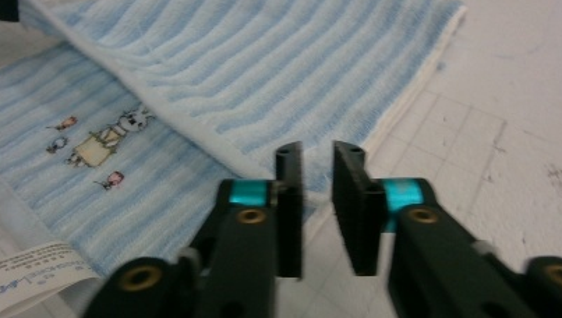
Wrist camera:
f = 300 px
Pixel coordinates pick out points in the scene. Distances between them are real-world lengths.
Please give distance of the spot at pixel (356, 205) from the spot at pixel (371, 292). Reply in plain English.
It comes to 6.5 cm.
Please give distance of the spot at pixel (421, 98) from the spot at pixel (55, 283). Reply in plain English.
It comes to 20.6 cm.
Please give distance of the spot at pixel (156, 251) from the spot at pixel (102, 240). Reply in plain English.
It comes to 2.8 cm.
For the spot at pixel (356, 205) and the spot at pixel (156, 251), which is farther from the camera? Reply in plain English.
the spot at pixel (156, 251)
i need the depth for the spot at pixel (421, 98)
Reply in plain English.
I'd estimate 18.8 cm.
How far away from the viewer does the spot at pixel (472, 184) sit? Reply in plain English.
Close to 15.0 cm.
